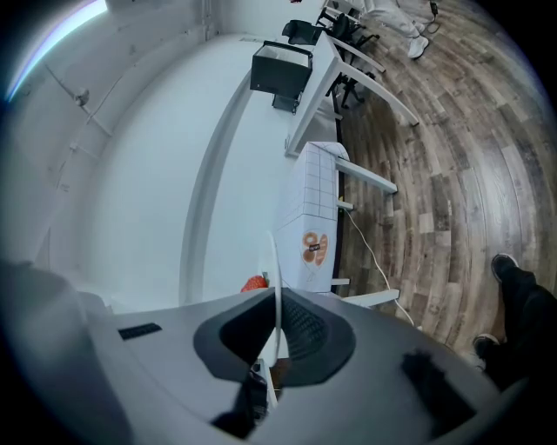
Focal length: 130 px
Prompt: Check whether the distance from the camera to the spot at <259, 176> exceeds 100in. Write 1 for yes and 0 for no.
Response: 0

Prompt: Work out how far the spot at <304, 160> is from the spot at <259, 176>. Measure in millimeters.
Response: Close to 666mm.

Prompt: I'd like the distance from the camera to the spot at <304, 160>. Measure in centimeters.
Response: 59.9cm from the camera.

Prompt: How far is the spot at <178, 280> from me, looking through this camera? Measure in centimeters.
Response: That's 81.0cm.

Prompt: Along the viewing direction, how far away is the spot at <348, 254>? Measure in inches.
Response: The spot at <348, 254> sits about 45.6in away.

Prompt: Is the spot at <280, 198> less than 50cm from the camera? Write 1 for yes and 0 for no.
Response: 0

